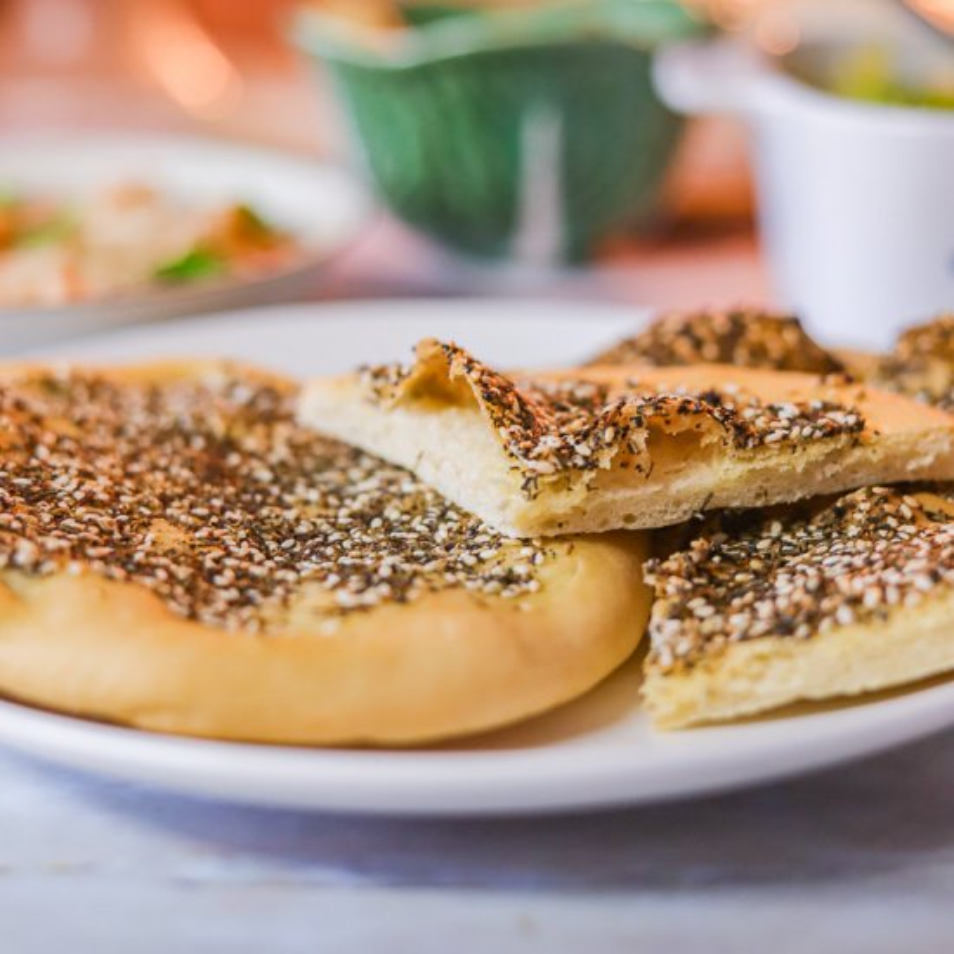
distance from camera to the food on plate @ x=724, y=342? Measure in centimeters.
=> Roughly 52.6 cm.
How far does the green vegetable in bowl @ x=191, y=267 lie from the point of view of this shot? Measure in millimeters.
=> About 713 mm from the camera.
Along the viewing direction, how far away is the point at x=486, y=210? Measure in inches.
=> Roughly 29.8 in from the viewpoint.
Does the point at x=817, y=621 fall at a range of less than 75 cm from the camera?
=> Yes.
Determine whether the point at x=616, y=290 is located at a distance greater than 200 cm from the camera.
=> No.
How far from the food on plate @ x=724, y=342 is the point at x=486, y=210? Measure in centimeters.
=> It's about 24.8 cm.
